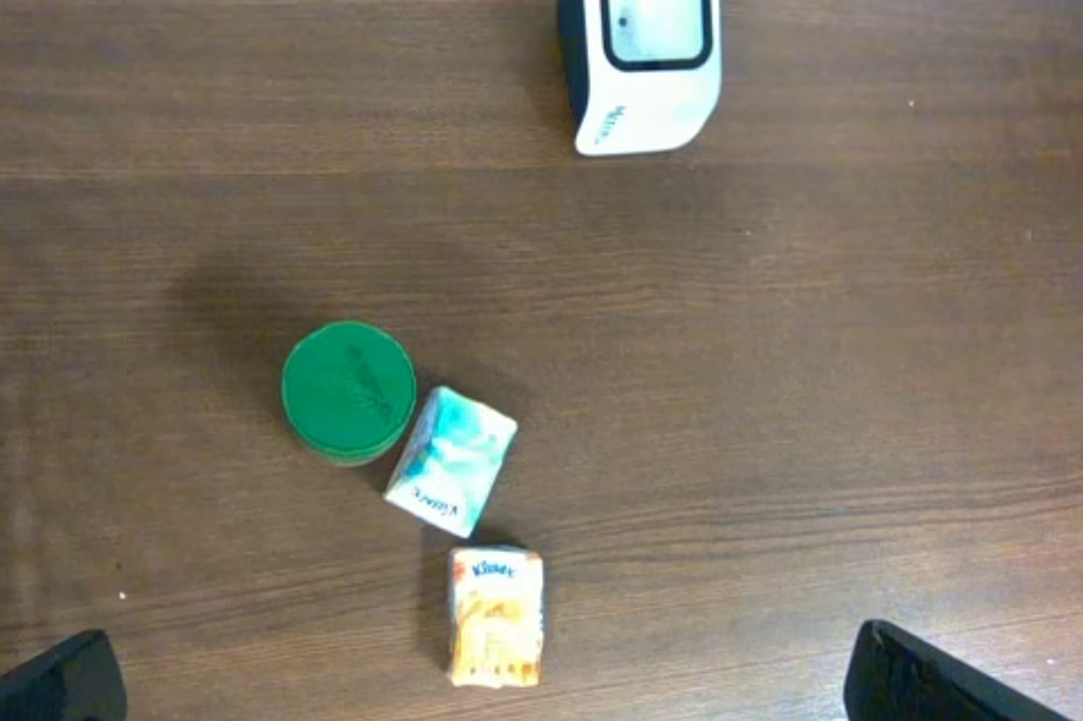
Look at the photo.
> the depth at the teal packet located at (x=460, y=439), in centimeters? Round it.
42 centimeters.
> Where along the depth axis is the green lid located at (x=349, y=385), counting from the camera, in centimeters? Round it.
36 centimeters.
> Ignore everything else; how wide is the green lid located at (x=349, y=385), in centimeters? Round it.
6 centimeters.
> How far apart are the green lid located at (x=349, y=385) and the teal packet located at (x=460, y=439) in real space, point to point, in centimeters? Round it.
8 centimeters.
